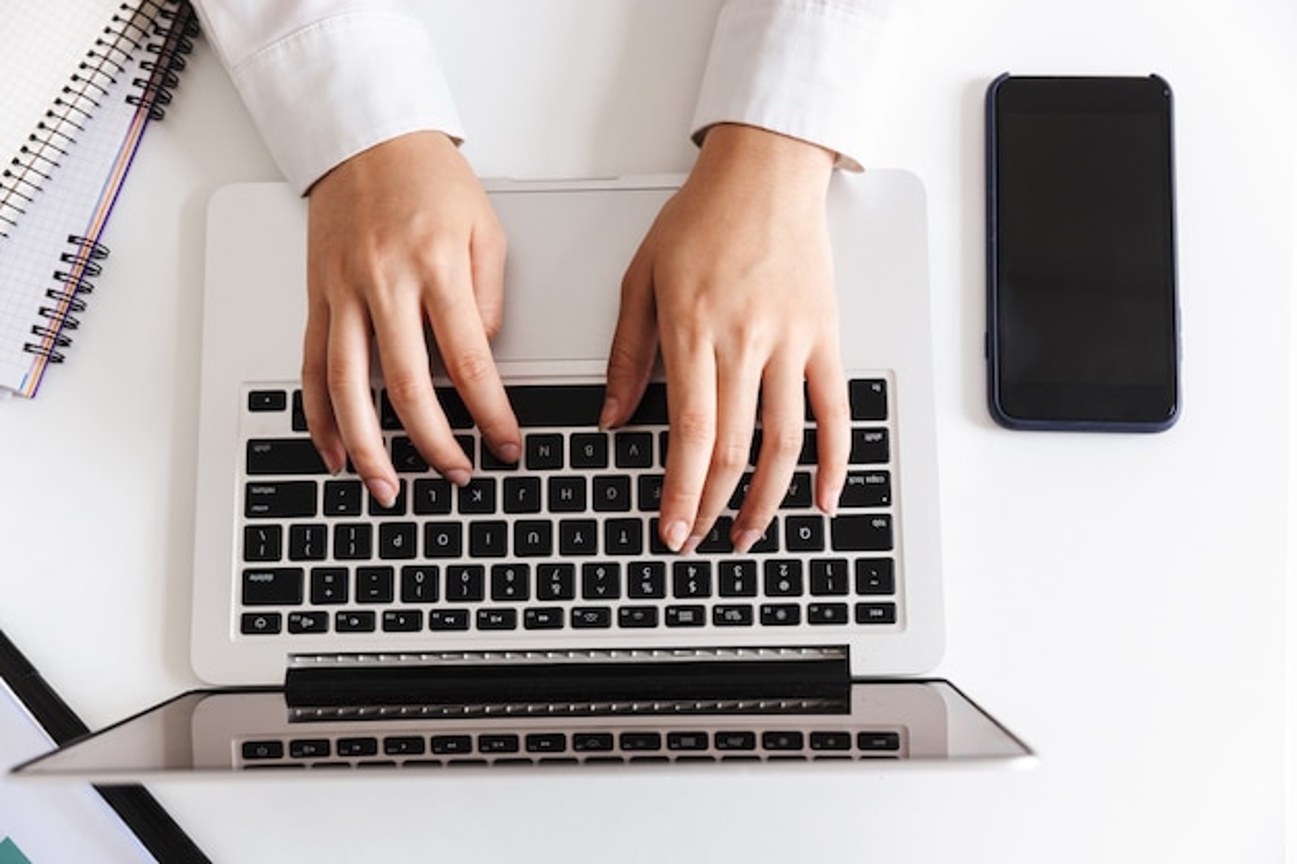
From the viewpoint of this photo, the black smartphone is 68 centimetres away.
Along the camera's viewing axis, point (127, 100) is 70 centimetres out.
The estimated depth of the shift key at (282, 456) from the camera is 67 centimetres.
The distance between the lens and the laptop keyboard at (552, 531) is 66 centimetres.
The z-distance from the camera to the laptop at (554, 535) is 66 centimetres.
Seen from the camera, the shirt cuff at (344, 92) lies at a depth of 67 centimetres.
